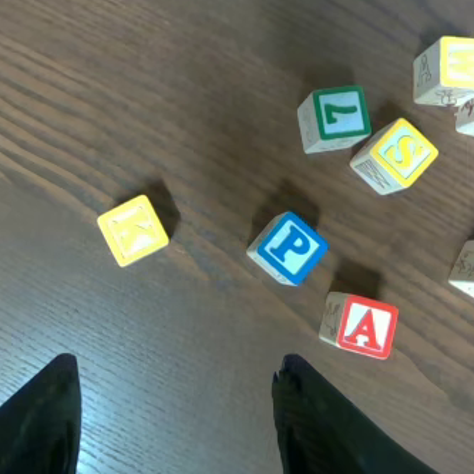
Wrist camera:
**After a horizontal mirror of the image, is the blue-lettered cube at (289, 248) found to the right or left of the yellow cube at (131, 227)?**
left

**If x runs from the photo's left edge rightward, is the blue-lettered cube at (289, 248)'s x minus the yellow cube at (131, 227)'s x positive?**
yes

